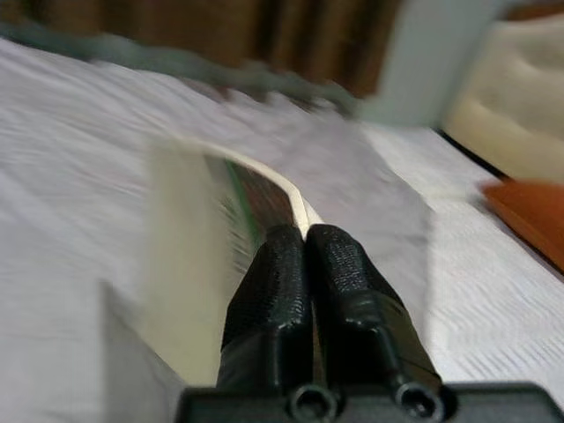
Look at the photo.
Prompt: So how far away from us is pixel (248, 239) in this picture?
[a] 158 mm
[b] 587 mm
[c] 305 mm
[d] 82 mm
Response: [a]

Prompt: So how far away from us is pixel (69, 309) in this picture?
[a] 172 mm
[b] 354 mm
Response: [b]

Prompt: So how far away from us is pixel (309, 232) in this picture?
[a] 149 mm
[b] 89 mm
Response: [b]

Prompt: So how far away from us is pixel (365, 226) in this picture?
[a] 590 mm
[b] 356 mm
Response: [a]

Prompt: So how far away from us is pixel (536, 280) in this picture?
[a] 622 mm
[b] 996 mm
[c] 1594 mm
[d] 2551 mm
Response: [a]

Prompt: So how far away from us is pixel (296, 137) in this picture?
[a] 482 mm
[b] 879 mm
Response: [b]

